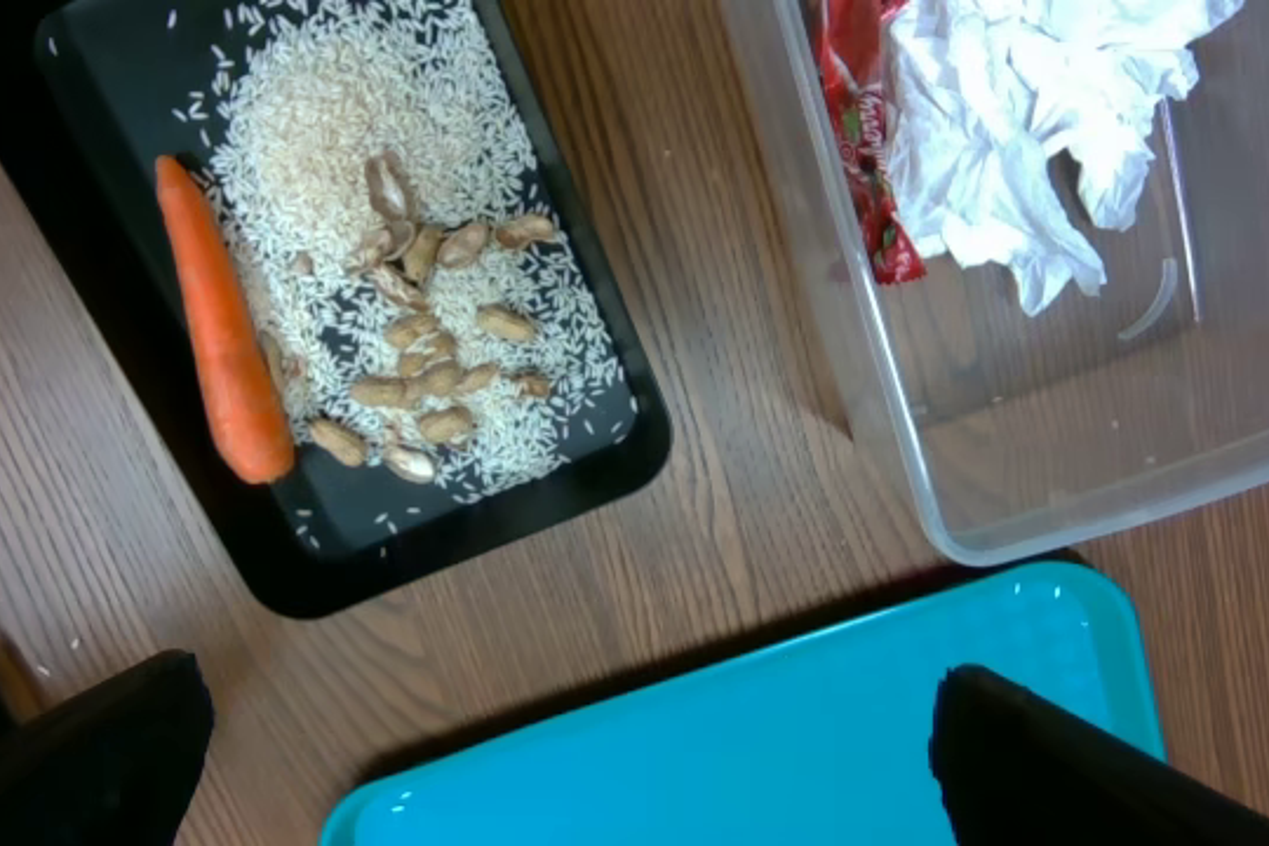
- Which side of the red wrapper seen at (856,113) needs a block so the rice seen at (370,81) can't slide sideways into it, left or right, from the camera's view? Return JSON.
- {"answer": "left"}
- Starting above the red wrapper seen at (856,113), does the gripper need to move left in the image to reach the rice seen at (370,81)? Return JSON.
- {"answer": "yes"}
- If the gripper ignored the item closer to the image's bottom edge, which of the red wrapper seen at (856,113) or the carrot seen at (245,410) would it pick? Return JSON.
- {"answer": "the red wrapper"}
